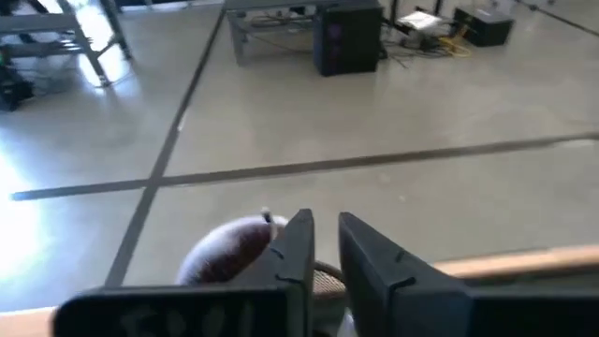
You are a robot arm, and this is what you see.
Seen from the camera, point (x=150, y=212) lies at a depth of 145.0cm.
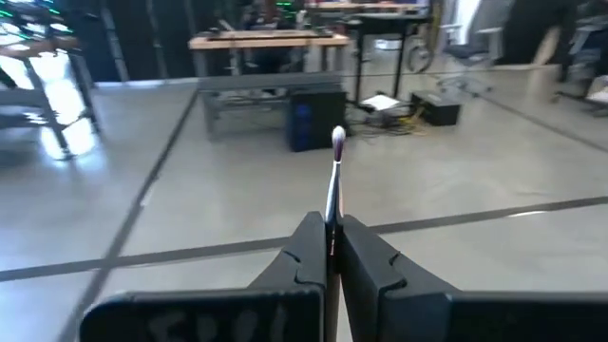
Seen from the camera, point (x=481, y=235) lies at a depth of 163.7cm.
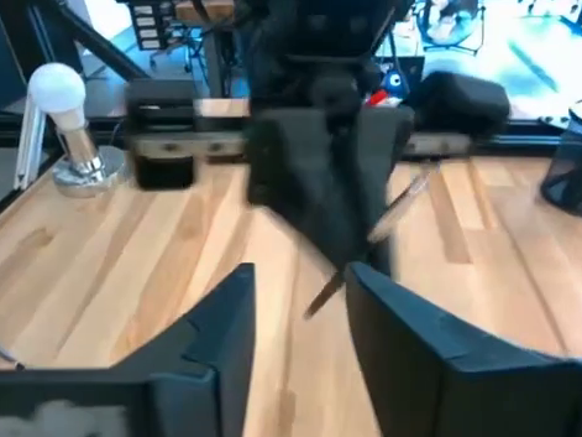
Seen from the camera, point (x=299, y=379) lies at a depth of 30.0cm.
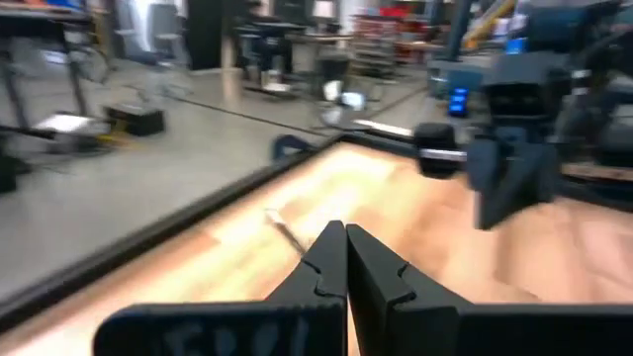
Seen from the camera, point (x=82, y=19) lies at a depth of 245.4cm.
